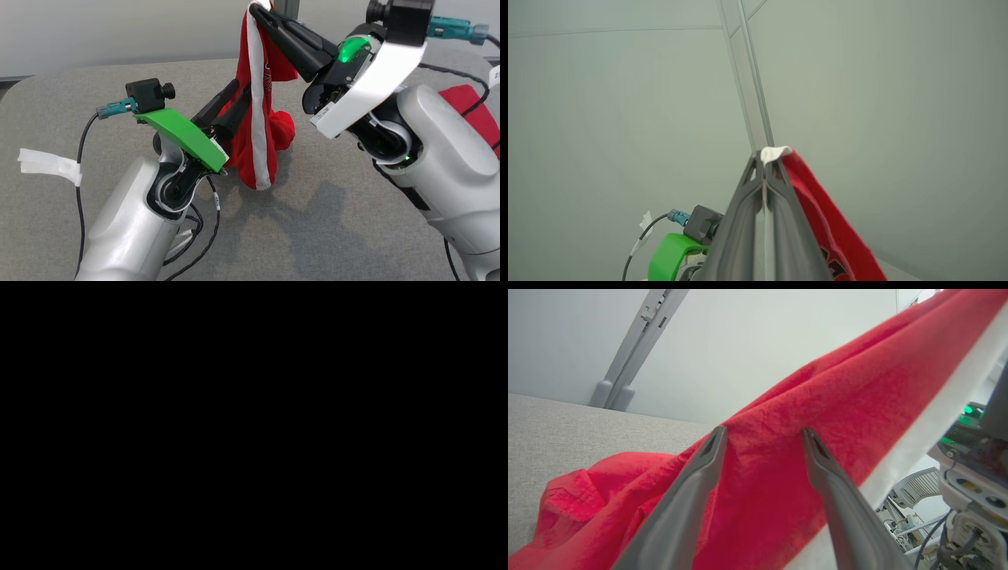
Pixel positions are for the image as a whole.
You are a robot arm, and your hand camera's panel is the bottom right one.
how far away is the point at (x=678, y=428) from the camera in this shot
Report lengths in cm. -> 47
Please tell me the depth of the point at (x=572, y=420) as seen from the camera. Report lengths in cm. -> 28
How far from the point at (x=581, y=359) is the point at (x=696, y=413) (cm)? -> 42
How far does the point at (x=680, y=375) lie from the point of view of this shot (cm)? -> 66
